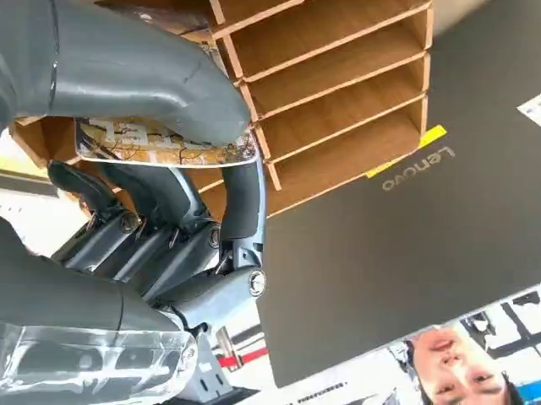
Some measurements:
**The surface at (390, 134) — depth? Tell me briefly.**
The distance from the camera to the surface at (390, 134) is 25.0 cm.

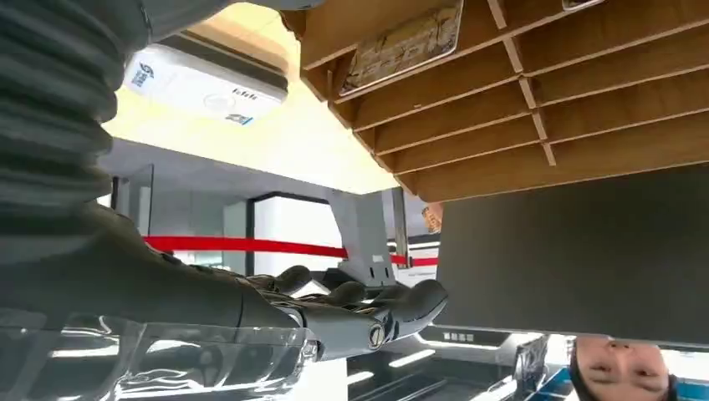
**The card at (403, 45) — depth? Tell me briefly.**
The distance from the camera to the card at (403, 45) is 15.9 cm.

